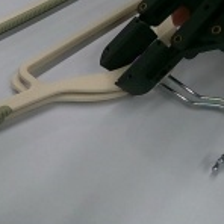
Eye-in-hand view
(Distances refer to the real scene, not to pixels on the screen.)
* **the spot at pixel (204, 138) to the spot at pixel (159, 192) dist:** 53 mm
* **the spot at pixel (211, 218) z distance from camera:** 187 mm
* **direct distance the spot at pixel (0, 203)–the spot at pixel (40, 35):** 143 mm
* **the spot at pixel (159, 192) depth estimate:** 190 mm
